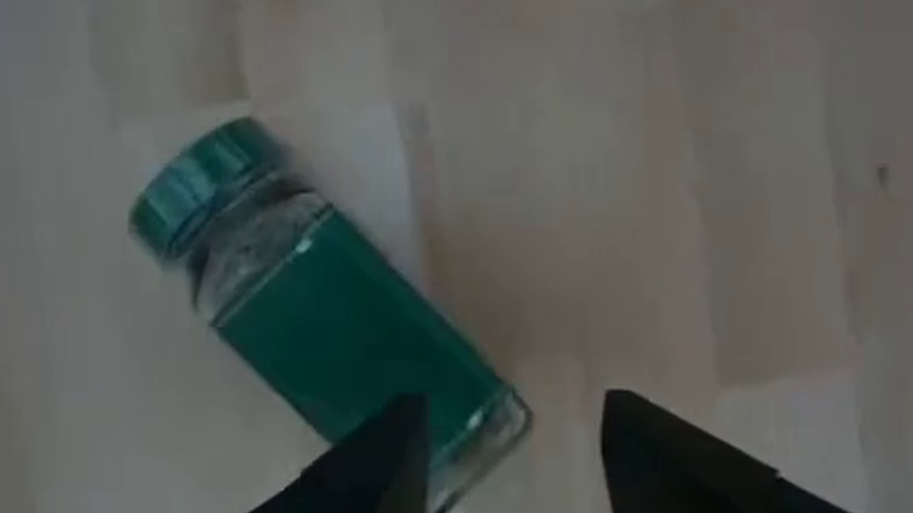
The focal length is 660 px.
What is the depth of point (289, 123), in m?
0.197
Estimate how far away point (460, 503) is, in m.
0.206
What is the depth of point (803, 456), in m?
0.208
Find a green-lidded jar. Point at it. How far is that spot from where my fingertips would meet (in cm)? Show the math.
Where the fingertips would meet: pixel (516, 418), depth: about 10.9 cm
Green-lidded jar: pixel (321, 313), depth: about 15.0 cm
Forward = object depth - fingertip depth = 15.0 - 10.9 = 4.1 cm
Right of the fingertips: about -4.0 cm
Down from the fingertips: about -1.7 cm
Straight-line distance = sqrt(forward^2 + right^2 + down^2) = sqrt(4.1^2 + (-4.0)^2 + (-1.7)^2) = 6.0 cm
